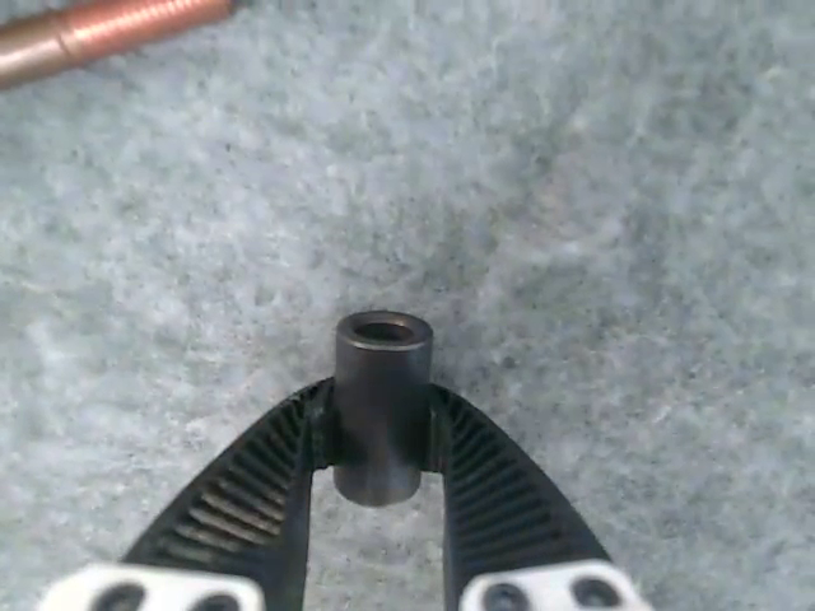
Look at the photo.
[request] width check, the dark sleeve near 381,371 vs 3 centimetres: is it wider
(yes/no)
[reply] no
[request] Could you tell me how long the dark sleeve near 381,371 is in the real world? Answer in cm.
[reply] Roughly 4.0 centimetres at its longest.
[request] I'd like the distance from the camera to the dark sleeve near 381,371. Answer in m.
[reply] Approximately 0.106 metres.
